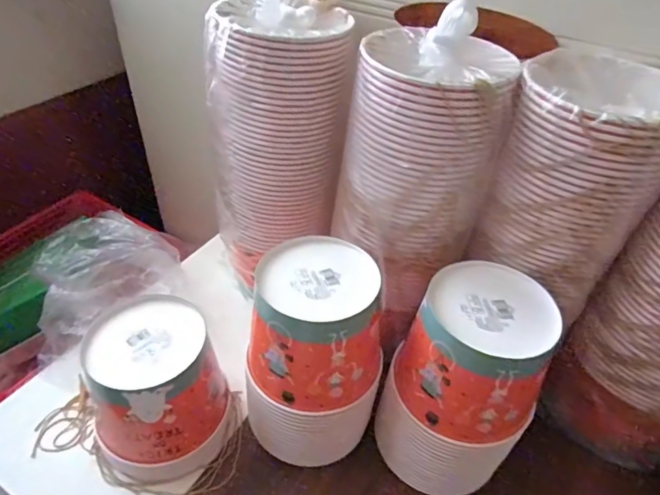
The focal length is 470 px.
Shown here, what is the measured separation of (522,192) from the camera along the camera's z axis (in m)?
0.490

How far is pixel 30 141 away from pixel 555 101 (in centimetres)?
101.2

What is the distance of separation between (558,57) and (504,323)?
0.977 feet

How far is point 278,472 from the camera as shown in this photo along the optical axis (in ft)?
1.936

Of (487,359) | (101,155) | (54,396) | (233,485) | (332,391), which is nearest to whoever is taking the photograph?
(487,359)

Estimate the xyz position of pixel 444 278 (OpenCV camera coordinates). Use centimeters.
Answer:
(12.5, 3.4, 51.1)

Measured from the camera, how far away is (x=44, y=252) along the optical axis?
80.7 centimetres

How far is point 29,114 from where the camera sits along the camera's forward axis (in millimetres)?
969

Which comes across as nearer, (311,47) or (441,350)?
(441,350)

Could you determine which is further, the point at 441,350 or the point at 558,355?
the point at 558,355

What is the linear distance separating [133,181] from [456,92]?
106.5 centimetres

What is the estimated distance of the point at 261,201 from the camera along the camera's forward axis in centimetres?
68.2

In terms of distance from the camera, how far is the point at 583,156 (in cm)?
43.0

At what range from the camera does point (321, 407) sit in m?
0.524

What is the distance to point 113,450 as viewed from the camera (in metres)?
0.549

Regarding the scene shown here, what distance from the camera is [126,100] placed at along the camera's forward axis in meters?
1.146

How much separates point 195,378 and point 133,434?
93mm

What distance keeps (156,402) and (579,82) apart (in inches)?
22.20

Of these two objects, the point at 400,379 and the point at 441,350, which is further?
the point at 400,379

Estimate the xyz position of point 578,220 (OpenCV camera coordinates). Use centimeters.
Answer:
(24.7, -2.7, 46.8)

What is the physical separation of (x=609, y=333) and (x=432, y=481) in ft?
0.897

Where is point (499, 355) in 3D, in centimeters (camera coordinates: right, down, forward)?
(15.7, 10.0, 43.4)

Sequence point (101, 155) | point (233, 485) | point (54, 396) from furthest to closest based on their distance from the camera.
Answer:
point (101, 155) → point (54, 396) → point (233, 485)
